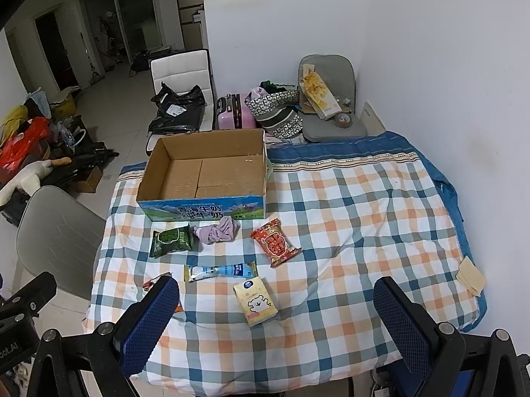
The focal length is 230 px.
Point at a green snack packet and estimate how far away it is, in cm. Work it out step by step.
Pixel: (173, 240)
Edges: (168, 229), (172, 252)
Apparent size = √((172 − 168)² + (252 − 229)²) = 23 px
True size ≈ 5.6 cm
Depth = focal length × true size ÷ apparent size = 230 × 5.6 ÷ 23 = 56.0 cm
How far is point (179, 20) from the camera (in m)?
2.58
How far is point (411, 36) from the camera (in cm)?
66.7
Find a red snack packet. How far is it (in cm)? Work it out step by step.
Pixel: (270, 236)
Edges: (263, 225), (287, 259)
Apparent size = √((287 − 263)² + (259 − 225)²) = 42 px
True size ≈ 10.3 cm
Depth = focal length × true size ÷ apparent size = 230 × 10.3 ÷ 42 = 56.4 cm
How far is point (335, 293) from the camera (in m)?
0.51
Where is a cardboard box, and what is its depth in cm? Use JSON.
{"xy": [201, 175], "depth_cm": 68.9}
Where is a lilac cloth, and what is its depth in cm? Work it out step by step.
Pixel: (224, 231)
Edges: (200, 239), (237, 224)
Apparent size = √((237 − 200)² + (239 − 224)²) = 40 px
True size ≈ 10.2 cm
Depth = focal length × true size ÷ apparent size = 230 × 10.2 ÷ 40 = 58.6 cm
